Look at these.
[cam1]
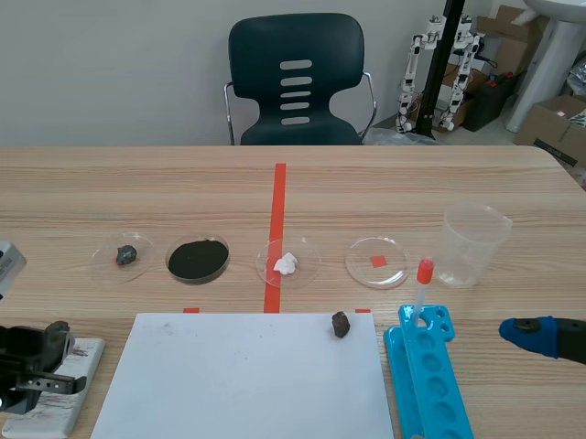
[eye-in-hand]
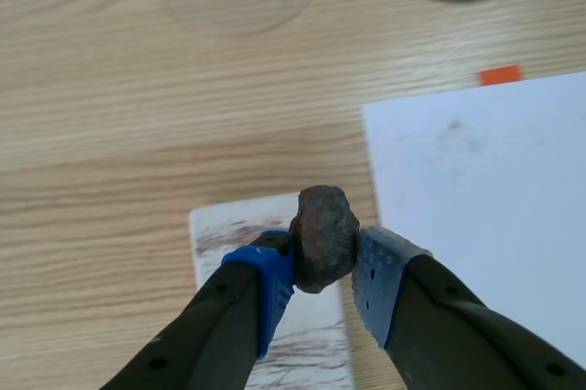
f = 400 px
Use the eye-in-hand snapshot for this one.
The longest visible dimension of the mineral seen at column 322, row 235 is 35 mm.
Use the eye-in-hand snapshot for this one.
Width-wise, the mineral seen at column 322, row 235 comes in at 21 mm.
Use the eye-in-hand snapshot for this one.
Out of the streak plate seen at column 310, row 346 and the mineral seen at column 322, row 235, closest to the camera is the mineral.
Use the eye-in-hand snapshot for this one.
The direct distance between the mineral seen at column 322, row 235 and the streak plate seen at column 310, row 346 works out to 60 mm.
